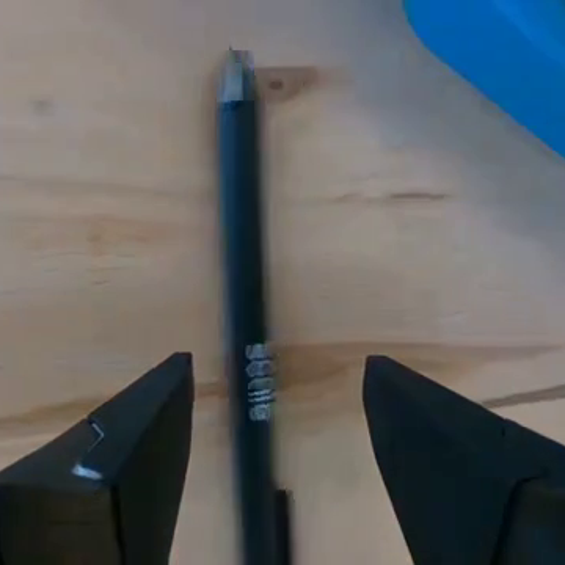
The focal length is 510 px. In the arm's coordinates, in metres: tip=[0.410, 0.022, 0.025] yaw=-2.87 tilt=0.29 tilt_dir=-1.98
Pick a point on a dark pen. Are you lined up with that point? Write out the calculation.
Dark pen: pixel (242, 269)
Where the gripper would land: (265, 359)
Offset right in the image: about -0.005 m
Offset up in the image: about 0.021 m
Image right, in the arm's axes = (cos(yaw), sin(yaw)) = (cos(-2.87), sin(-2.87)) = (-0.963, -0.268)
Image up, in the arm's axes = (-sin(yaw), cos(yaw)) = (0.268, -0.963)
Move = offset right * image right + offset up * image up = -0.005 * (-0.963, -0.268) + 0.021 * (0.268, -0.963) = (0.010, -0.019) m
Goal = tip + move = (0.410, 0.022) + (0.010, -0.019) = (0.420, 0.003) m
Distance to move = sqrt(0.010^2 + (-0.019)^2) = 0.021 m
Lined up (within 0.02 m)? 0.021 >= 0.02, so no
